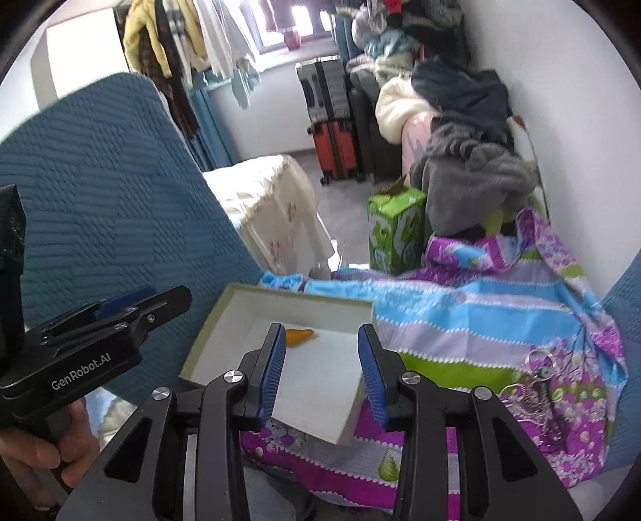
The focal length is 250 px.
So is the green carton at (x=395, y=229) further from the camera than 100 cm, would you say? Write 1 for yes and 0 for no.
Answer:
0
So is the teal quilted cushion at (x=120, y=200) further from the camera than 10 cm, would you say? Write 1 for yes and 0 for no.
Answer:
1
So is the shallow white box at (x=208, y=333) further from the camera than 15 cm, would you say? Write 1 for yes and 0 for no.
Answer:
1
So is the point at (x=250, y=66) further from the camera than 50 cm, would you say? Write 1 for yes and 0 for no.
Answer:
1
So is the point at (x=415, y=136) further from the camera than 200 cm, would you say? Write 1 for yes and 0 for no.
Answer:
0
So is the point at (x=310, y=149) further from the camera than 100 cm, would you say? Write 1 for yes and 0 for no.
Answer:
1
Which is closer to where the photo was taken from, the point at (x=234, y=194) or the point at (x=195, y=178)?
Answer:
The point at (x=195, y=178).
